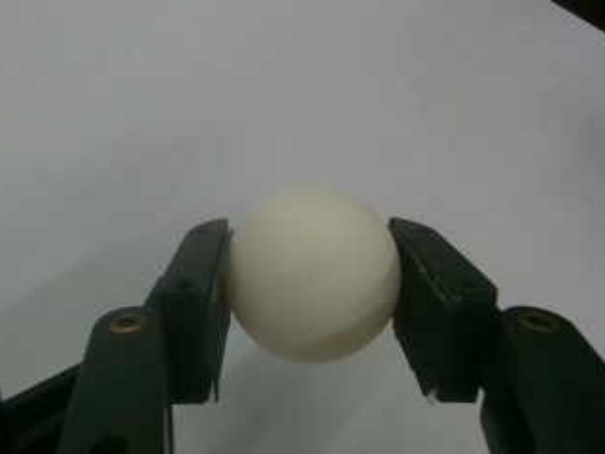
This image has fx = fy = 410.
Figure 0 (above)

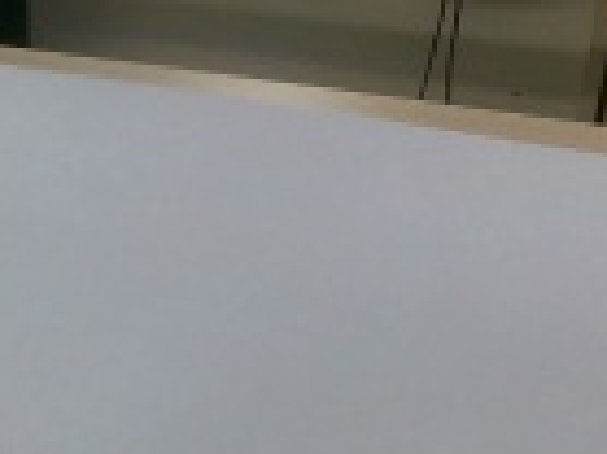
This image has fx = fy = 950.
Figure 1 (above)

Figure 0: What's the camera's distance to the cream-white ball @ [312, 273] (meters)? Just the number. 0.071
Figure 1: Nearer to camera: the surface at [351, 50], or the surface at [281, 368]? surface at [281, 368]
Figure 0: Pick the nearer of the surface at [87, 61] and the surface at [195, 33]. surface at [87, 61]
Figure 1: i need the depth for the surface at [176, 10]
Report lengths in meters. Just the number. 1.758
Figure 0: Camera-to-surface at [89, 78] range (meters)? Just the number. 0.207
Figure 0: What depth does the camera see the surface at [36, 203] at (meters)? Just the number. 0.160
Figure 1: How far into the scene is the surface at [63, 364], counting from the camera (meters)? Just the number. 0.271
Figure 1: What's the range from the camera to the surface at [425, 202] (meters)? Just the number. 0.383
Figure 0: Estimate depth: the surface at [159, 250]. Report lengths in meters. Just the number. 0.164
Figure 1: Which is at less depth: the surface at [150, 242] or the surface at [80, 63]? surface at [150, 242]
